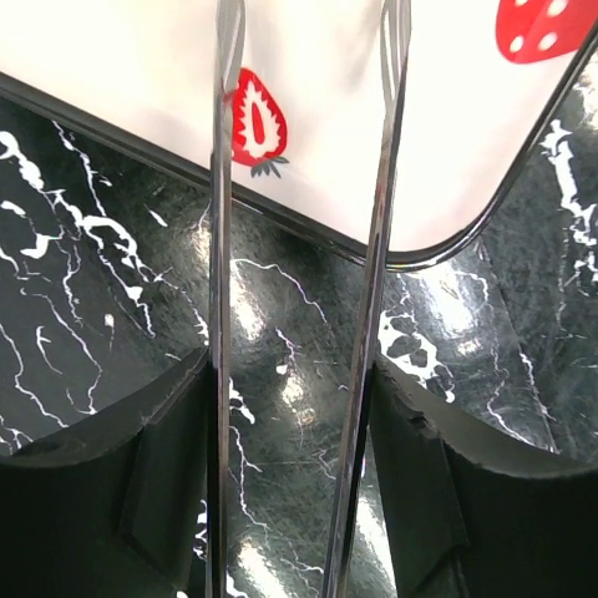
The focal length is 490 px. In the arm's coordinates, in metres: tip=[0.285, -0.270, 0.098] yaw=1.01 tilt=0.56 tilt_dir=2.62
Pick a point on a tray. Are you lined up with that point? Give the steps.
Tray: pixel (117, 69)
Spot straight below the gripper: (298, 287)
Offset right in the image ≈ -0.076 m
Offset up in the image ≈ 0.095 m
Image right, in the arm's axes = (cos(yaw), sin(yaw)) = (cos(1.01), sin(1.01)) = (0.532, 0.847)
Image up, in the arm's axes = (-sin(yaw), cos(yaw)) = (-0.847, 0.532)
Move = offset right × image right + offset up × image up = -0.076 × (0.532, 0.847) + 0.095 × (-0.847, 0.532) = (-0.121, -0.014) m
Target = tip + move = (0.285, -0.270) + (-0.121, -0.014) = (0.164, -0.284) m
Length of the move = √((-0.121)² + (-0.014)²) = 0.122 m
Lined up (within 0.02 m)? 0.122 ≥ 0.02, so no
